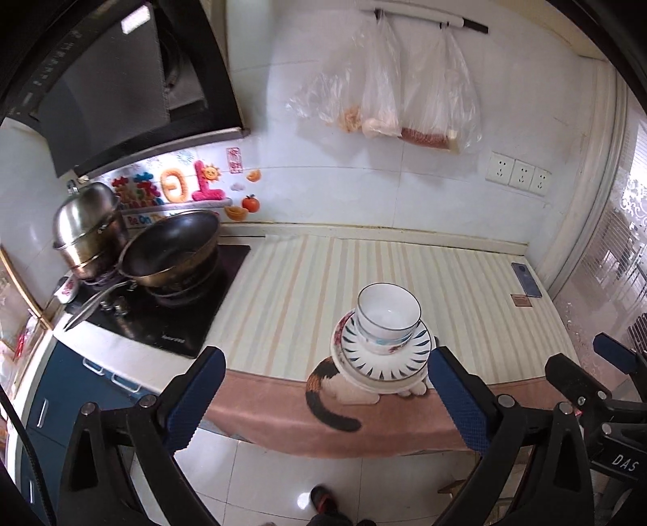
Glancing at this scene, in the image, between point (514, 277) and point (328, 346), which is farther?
point (514, 277)

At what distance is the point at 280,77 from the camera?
474mm

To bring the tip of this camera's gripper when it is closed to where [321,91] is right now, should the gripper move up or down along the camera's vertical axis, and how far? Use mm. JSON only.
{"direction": "up", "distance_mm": 441}

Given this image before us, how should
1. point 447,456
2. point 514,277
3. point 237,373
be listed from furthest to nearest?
1. point 447,456
2. point 514,277
3. point 237,373

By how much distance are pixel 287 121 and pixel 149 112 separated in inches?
14.10

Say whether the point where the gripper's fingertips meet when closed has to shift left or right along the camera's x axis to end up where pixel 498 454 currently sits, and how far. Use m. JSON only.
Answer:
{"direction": "right", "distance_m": 0.051}

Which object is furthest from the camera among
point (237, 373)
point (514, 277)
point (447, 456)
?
point (447, 456)

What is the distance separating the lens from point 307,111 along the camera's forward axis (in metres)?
0.478

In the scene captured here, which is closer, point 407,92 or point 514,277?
point 407,92

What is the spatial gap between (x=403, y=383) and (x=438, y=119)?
56.2cm

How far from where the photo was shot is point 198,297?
0.602m

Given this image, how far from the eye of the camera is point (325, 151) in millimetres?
619

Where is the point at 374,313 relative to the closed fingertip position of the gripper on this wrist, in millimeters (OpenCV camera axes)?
(86, 33, 296)

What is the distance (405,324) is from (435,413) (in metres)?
0.193

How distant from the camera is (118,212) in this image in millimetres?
589

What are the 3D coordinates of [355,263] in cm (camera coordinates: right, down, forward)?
(8.5, -3.3, 70.7)

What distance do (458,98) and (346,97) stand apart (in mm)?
262

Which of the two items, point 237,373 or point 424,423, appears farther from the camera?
point 237,373

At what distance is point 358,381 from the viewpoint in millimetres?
406

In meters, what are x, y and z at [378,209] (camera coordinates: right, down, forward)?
(0.162, -0.200, 0.725)

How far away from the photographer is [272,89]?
19.71 inches

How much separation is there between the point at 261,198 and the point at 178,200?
332 millimetres

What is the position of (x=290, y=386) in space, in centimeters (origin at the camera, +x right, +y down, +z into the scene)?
(-6.7, 21.4, 44.0)

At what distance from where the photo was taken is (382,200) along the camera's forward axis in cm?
70.4

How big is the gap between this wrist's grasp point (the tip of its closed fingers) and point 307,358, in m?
0.383

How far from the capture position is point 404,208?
0.710 m

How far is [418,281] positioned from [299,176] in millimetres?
452
